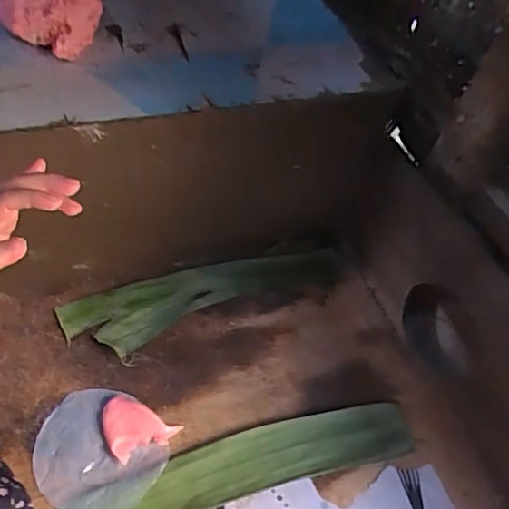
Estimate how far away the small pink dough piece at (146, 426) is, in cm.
60.5
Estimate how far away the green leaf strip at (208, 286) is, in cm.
73.3
